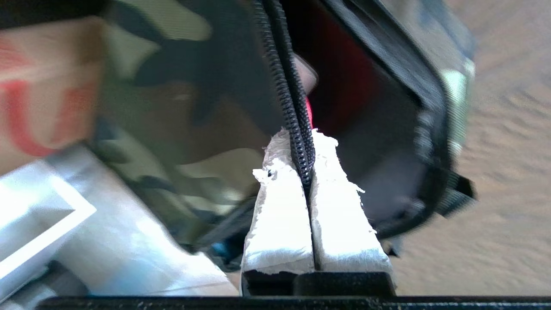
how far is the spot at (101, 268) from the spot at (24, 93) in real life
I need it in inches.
Measured in 3D, the distance from the spot at (24, 93) to the spot at (101, 268) is 44.5 inches.
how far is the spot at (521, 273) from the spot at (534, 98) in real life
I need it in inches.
Measured in 3D, the distance from the spot at (534, 98) to the spot at (521, 273) is 8.7 inches.
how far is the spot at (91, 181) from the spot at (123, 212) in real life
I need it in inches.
Measured in 3D, the distance from the spot at (123, 212) to the spot at (91, 181) is 5.6 inches.
